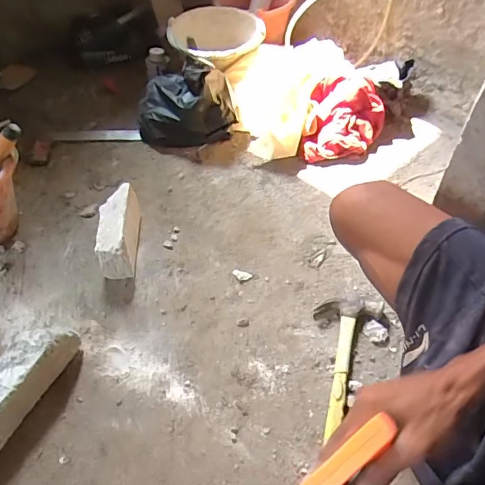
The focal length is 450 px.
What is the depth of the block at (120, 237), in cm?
86.7
